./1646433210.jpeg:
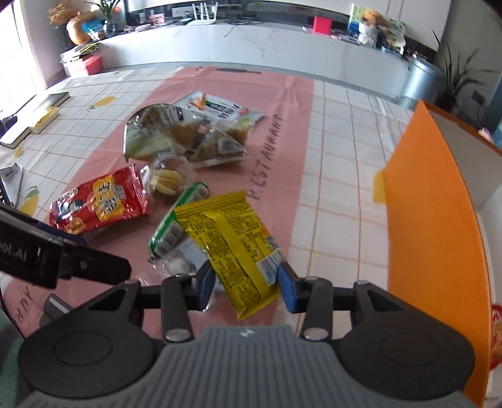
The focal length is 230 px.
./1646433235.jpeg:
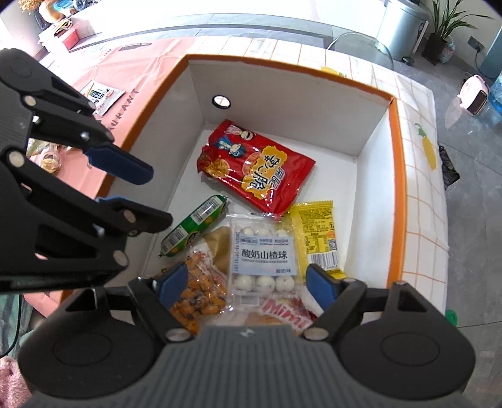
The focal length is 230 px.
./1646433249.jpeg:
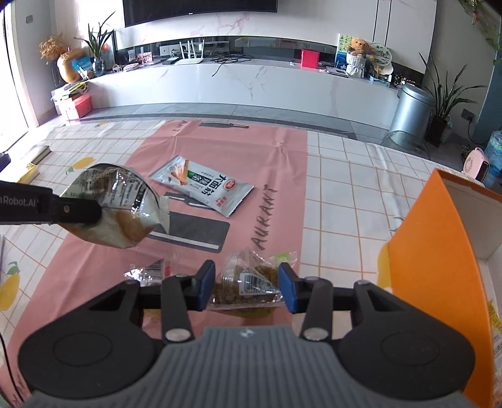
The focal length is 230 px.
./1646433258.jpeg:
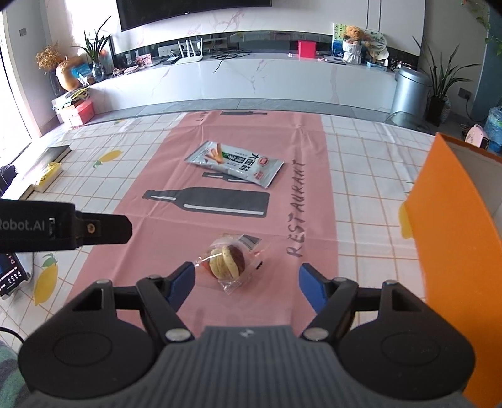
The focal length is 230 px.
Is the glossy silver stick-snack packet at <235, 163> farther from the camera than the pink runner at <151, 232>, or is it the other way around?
The glossy silver stick-snack packet.
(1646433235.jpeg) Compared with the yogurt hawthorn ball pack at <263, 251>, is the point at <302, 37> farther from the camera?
Yep.
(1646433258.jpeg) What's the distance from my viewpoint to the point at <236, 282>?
21.3 centimetres.
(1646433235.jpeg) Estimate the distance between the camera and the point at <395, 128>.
16.7 centimetres.
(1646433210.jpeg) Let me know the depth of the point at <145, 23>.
141.1 centimetres.
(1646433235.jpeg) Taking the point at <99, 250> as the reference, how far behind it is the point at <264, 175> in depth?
16.8 centimetres.
